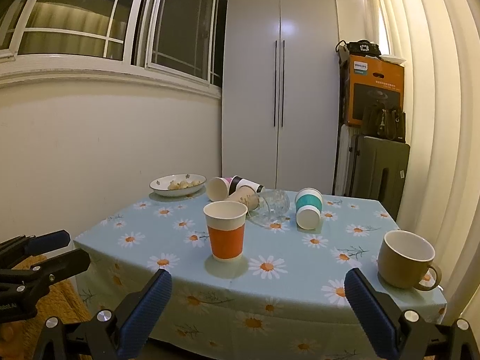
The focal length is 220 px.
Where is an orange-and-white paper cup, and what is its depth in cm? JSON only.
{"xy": [229, 219], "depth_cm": 32.0}
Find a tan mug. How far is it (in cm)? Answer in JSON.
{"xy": [406, 257], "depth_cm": 25.2}
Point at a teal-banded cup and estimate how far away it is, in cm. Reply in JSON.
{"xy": [308, 200], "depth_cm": 48.8}
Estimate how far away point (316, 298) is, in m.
0.284
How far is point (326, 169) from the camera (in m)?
1.728
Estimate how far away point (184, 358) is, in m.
0.521
